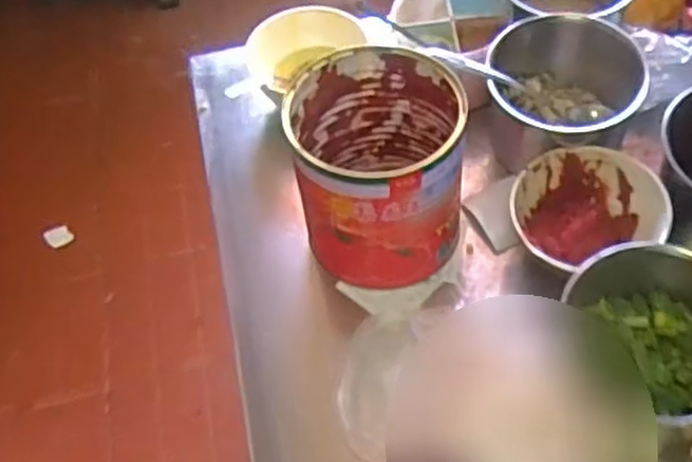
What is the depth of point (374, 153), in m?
0.623
